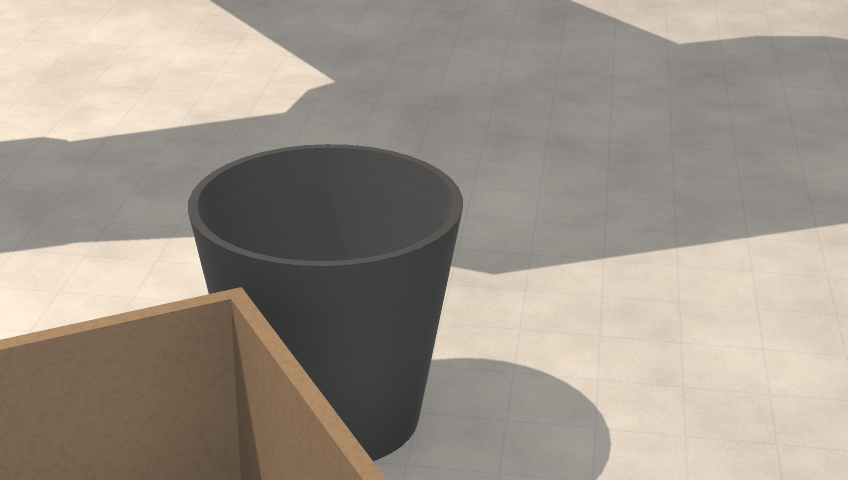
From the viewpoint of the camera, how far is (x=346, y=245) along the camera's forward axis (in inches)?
20.11

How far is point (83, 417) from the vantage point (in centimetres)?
41.9

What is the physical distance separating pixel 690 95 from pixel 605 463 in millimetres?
339

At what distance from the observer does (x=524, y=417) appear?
50.3 centimetres

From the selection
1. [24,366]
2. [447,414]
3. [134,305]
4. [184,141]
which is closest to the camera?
[24,366]

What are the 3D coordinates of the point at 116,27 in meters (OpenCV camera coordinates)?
(-0.183, -0.126, 0.854)

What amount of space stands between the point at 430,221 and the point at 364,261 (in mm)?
64

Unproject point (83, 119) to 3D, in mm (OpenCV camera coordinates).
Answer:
(-173, -61, 731)

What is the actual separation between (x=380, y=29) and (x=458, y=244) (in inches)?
10.85

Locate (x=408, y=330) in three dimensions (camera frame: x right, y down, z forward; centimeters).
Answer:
(-0.5, 2.9, 45.3)

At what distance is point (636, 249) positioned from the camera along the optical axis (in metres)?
0.61

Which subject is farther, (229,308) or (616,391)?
(616,391)

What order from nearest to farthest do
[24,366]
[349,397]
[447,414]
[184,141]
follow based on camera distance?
[24,366], [349,397], [447,414], [184,141]

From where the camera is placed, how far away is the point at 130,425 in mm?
427

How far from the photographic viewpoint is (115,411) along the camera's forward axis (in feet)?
1.39

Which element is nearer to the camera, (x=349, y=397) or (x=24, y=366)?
(x=24, y=366)

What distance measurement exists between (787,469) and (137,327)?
219 mm

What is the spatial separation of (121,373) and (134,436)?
23 millimetres

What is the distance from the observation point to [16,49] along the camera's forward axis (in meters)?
0.82

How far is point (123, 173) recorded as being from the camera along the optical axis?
675 mm

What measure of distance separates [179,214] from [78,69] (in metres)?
0.19

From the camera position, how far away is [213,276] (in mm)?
449
